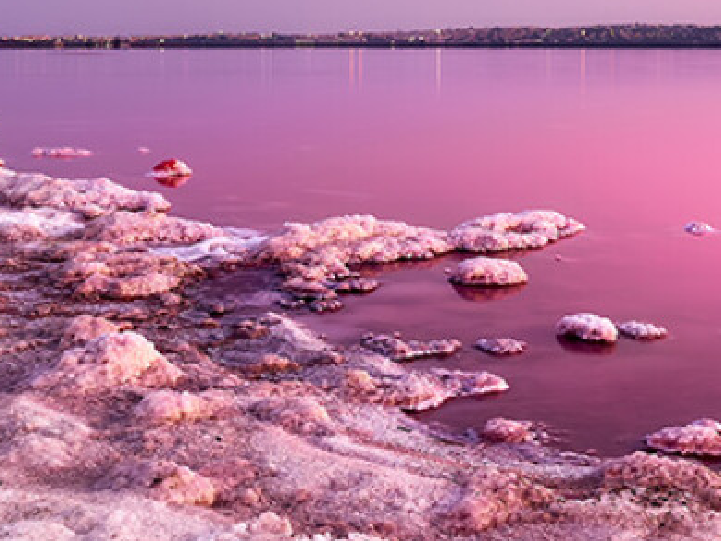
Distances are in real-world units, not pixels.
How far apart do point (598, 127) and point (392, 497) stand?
30186 millimetres

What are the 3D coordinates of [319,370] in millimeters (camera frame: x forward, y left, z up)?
(9295, 373, -909)

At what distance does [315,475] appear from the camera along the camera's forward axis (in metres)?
6.64

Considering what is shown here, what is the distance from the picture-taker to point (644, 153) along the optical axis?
89.5 feet

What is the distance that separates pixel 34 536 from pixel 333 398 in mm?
3662

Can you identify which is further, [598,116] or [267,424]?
[598,116]

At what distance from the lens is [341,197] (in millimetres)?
20529

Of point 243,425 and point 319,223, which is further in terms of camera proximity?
point 319,223

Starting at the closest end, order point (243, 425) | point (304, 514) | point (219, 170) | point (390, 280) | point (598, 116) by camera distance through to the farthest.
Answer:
point (304, 514), point (243, 425), point (390, 280), point (219, 170), point (598, 116)

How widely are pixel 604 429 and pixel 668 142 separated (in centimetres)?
2339

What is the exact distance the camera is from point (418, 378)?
908 centimetres

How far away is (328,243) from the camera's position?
14600mm

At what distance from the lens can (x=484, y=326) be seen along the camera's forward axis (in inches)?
439

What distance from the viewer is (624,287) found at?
1287cm

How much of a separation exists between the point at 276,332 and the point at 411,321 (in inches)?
63.7

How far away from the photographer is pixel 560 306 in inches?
473

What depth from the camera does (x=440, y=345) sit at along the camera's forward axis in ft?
33.6

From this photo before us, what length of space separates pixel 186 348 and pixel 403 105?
37.4 metres

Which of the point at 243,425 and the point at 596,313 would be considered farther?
the point at 596,313

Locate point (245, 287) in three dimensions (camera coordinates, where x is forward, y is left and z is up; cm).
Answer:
(1274, 143, -21)

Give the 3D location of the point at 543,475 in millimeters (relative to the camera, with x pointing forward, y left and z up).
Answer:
(7082, -1277, -1422)

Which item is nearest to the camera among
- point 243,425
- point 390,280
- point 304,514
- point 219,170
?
point 304,514

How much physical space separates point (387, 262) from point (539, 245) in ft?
9.09
